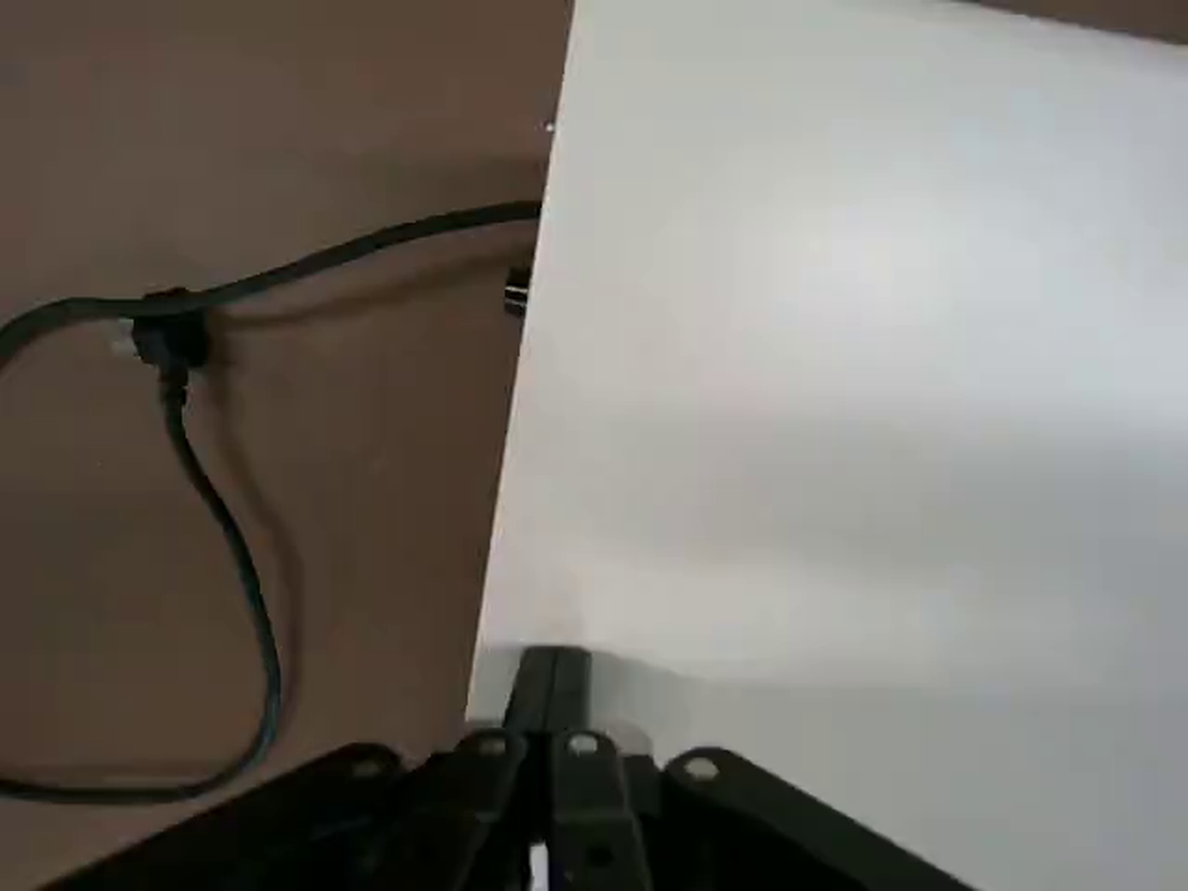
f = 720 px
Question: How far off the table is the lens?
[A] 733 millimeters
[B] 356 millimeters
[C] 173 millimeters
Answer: B

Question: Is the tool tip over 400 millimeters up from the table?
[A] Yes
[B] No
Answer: B

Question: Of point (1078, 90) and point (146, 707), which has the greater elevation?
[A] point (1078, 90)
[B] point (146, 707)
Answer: A

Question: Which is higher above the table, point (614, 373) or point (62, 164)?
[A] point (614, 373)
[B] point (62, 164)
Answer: A

